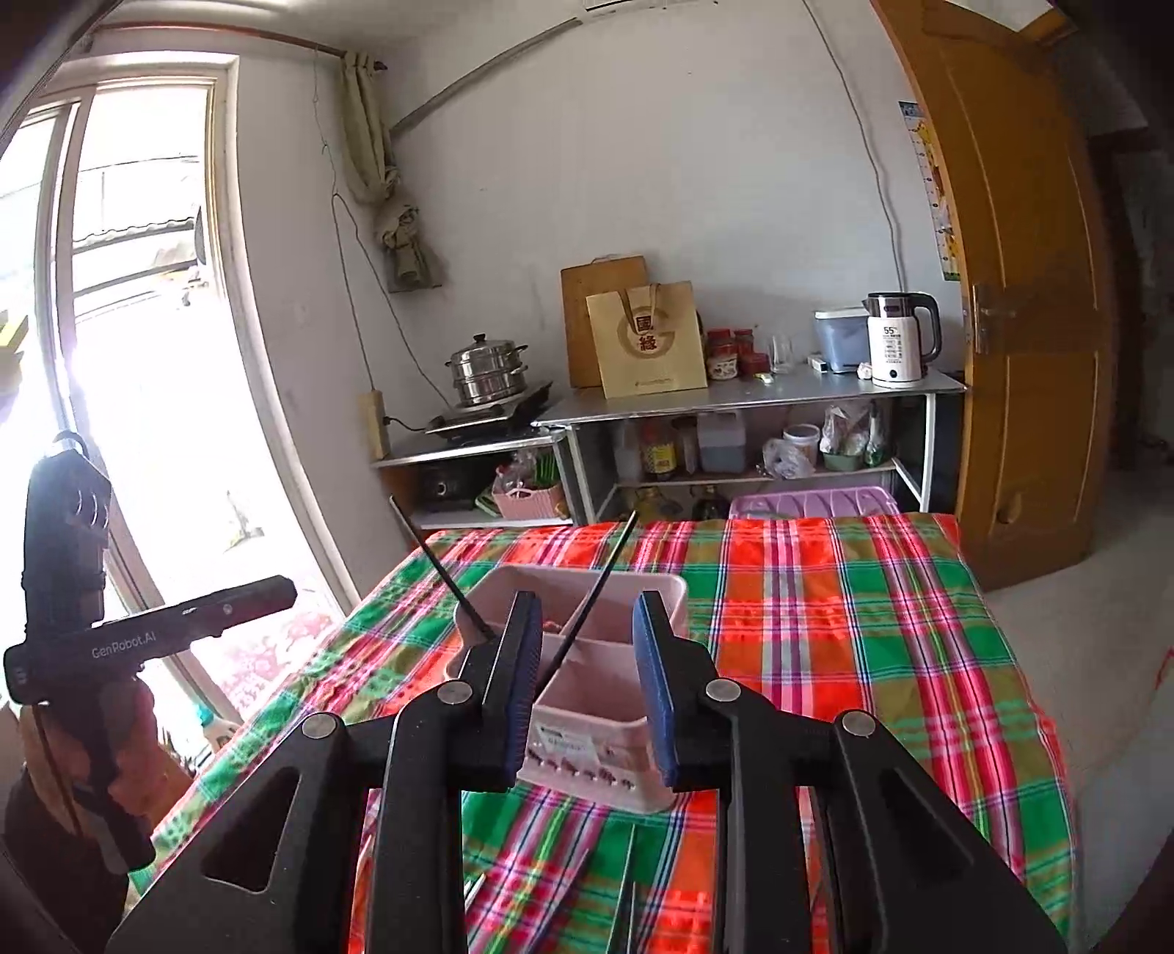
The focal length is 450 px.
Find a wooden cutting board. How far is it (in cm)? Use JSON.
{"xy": [617, 273], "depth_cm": 140.2}
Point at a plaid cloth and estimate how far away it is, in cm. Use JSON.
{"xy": [829, 617], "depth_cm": 37.7}
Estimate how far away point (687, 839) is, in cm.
22.2
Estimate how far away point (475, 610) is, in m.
0.299
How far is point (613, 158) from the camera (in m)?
1.256
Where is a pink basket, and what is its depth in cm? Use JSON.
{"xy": [519, 505], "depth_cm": 137.0}
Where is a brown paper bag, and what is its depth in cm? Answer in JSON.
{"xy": [646, 332], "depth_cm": 123.3}
